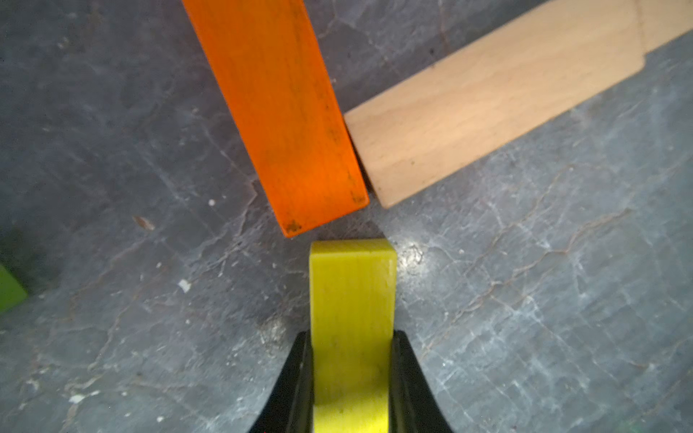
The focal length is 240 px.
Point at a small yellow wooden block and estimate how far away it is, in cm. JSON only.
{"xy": [352, 292], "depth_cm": 7.7}
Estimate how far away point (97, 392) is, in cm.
9.5
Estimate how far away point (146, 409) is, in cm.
9.8
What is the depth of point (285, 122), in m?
0.068
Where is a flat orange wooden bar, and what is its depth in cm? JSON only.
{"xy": [277, 112], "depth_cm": 6.7}
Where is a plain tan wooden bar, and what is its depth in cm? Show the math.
Pixel: (487, 104)
Edges: (474, 41), (524, 133)
Apparent size = √((524 − 474)² + (133 − 41)²) = 105 px
Actual size ≈ 3.0 cm
Distance = focal length × actual size ÷ apparent size = 240 × 3.0 ÷ 105 = 6.9 cm
